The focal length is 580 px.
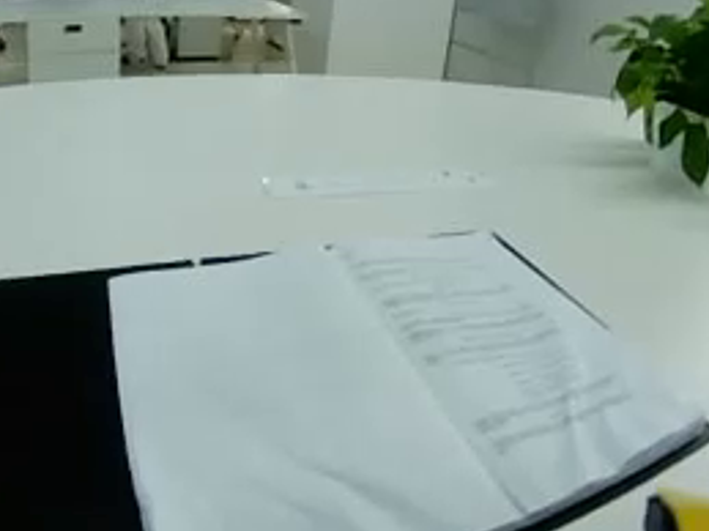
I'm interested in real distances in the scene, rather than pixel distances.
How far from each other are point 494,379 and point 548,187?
17.58 inches

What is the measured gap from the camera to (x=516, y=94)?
1.29 meters

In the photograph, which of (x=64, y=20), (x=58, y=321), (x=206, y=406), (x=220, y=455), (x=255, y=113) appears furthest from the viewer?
(x=64, y=20)

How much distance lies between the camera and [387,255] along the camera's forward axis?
1.660ft

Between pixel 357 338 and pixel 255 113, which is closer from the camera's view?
pixel 357 338

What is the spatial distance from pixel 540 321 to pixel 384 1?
2778mm

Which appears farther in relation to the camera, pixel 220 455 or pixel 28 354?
pixel 28 354

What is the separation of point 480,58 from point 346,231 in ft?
11.42

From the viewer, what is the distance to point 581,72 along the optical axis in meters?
2.92

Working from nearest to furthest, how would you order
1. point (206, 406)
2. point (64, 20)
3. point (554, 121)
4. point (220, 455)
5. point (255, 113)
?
1. point (220, 455)
2. point (206, 406)
3. point (255, 113)
4. point (554, 121)
5. point (64, 20)

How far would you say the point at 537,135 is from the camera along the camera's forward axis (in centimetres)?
98.5

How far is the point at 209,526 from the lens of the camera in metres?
0.26

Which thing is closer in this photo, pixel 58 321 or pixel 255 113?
pixel 58 321

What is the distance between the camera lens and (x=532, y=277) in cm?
51.0

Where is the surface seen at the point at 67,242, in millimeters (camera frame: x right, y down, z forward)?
(-259, -20, 476)

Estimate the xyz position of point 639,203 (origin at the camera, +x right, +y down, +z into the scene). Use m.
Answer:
(0.409, -0.085, 0.751)

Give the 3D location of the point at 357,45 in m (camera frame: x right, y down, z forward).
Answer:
(0.026, -1.160, 2.887)

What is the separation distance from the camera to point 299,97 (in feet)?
3.27

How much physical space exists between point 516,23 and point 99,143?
3.17 m

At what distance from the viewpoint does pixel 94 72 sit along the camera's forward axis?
6.954 ft

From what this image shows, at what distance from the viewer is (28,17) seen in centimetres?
191.0

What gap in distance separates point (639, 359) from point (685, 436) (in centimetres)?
8.4

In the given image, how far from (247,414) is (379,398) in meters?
0.08
